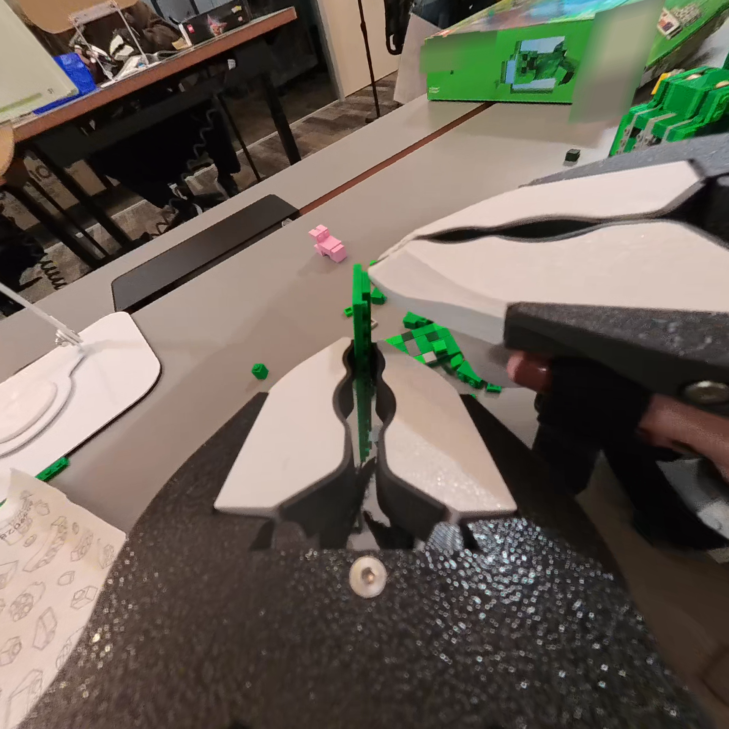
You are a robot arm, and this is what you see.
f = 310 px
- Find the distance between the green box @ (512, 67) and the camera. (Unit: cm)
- 41.3 cm, roughly.
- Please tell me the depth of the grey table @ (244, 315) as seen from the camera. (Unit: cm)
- Depth: 29.6 cm.
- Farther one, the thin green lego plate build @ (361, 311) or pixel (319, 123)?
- Pixel (319, 123), by depth.
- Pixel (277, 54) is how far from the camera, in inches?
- About 117.5 in from the camera.
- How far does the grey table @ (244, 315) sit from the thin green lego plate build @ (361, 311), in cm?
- Around 22.7 cm, point to point.
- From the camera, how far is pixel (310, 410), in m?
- Depth: 0.088 m.
